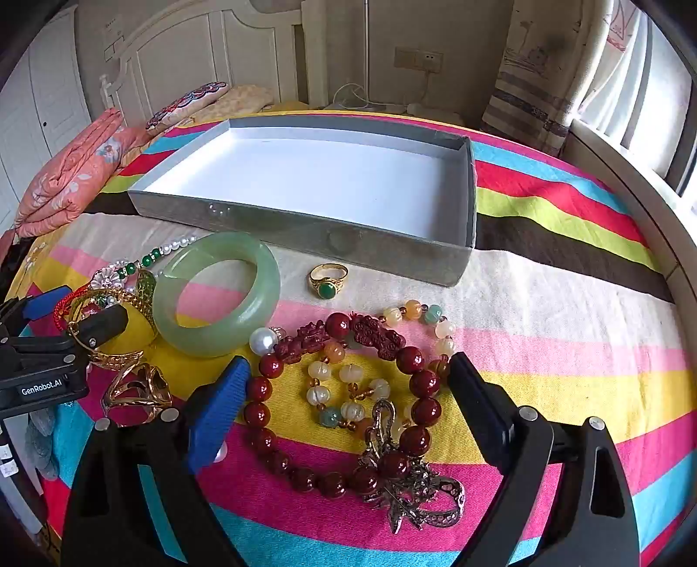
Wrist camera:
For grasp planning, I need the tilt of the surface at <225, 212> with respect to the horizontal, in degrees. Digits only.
88
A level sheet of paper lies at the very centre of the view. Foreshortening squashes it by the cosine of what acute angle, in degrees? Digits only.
38
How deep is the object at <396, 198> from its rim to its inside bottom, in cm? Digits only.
3.0
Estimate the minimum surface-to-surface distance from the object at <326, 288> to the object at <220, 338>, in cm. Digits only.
1.6
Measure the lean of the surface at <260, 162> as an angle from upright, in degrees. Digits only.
89
